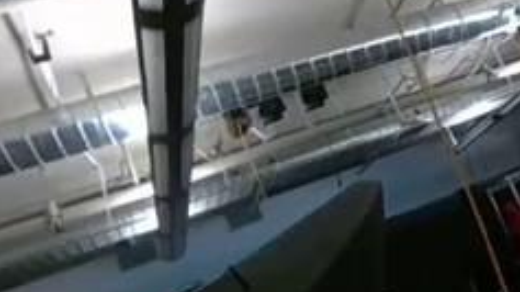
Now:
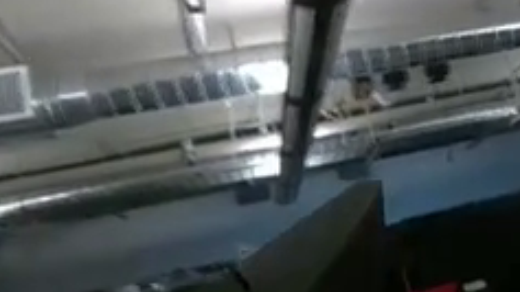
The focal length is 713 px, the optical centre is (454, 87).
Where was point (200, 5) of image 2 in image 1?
[45, 53]
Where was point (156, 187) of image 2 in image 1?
[22, 261]
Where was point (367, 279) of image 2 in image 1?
on the gripper
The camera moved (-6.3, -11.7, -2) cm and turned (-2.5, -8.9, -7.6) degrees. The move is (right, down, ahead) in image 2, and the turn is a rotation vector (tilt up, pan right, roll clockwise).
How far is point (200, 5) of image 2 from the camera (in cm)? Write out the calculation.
In image 1: (45, 53)
Lens distortion: small
With the camera's turn undone = (45, 53) rotated by (2.5, 8.9, 7.6) degrees = (189, -18)
Shift in y = -18 - 5 = -23 px
Pixels from centre = -18 - 87 = -105 px
Depth = (focal length * move down - pixels from centre * move ahead) / shift = (713 * (-11.7) - (-105) * (-2)) / (-23) = (-8342.1 - 210) / (-23) = -8552.1 / (-23) = 371.8 cm
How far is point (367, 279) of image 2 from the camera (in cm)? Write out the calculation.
In image 1: it moves with the camera, so can't triangulate
Depth by eye ≈ 9.1 cm
